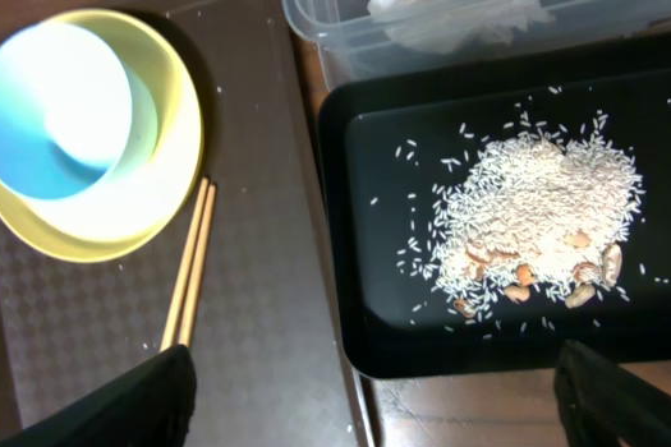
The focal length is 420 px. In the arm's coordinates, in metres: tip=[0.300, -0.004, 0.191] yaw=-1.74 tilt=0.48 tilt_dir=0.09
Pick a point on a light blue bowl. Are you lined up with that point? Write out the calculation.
Light blue bowl: pixel (54, 93)
Spot straight below the gripper: (405, 286)
Offset right in the picture ≈ -0.267 m
Offset up in the picture ≈ 0.143 m
Picture right, in the arm's axes = (cos(yaw), sin(yaw)) = (cos(-1.74), sin(-1.74)) = (-0.168, -0.986)
Picture up, in the arm's axes = (-sin(yaw), cos(yaw)) = (0.986, -0.168)
Move = offset right · picture right + offset up · picture up = -0.267 · (-0.168, -0.986) + 0.143 · (0.986, -0.168) = (0.186, 0.239) m
Target = tip + move = (0.300, -0.004) + (0.186, 0.239) = (0.486, 0.235) m
Distance to move = √(0.186² + 0.239²) = 0.303 m
Lined up (within 0.02 m)? 0.303 ≥ 0.02, so no
